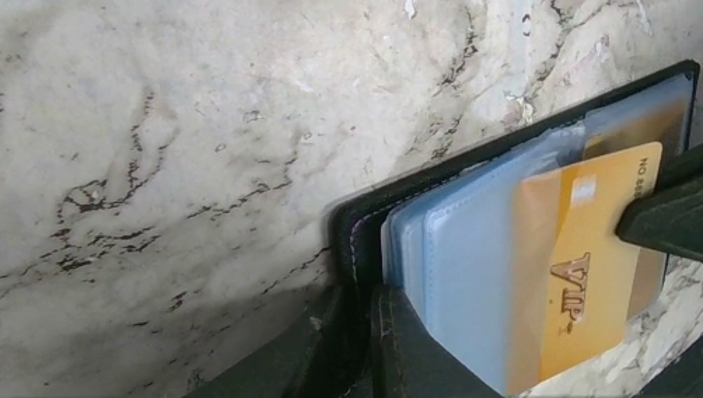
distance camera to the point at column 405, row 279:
5.8 inches
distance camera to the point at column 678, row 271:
10.9 inches
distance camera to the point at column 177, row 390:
5.3 inches
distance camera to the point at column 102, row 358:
4.8 inches
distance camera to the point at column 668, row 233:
7.3 inches
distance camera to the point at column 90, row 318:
4.6 inches
